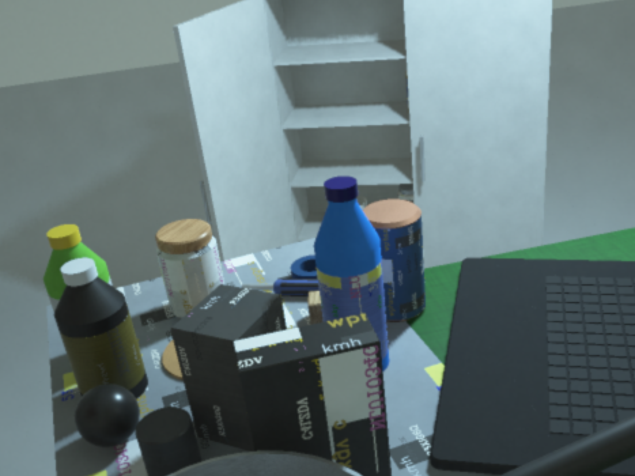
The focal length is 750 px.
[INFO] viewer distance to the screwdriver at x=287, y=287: 88.8 cm
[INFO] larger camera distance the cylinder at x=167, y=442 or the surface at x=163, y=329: The surface at x=163, y=329
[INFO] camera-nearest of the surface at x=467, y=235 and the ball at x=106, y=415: The ball at x=106, y=415
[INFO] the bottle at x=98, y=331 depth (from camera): 70.5 cm
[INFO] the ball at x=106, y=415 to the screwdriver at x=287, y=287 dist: 28.6 cm
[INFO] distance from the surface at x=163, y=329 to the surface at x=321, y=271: 25.5 cm
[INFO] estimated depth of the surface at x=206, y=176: 172.2 cm
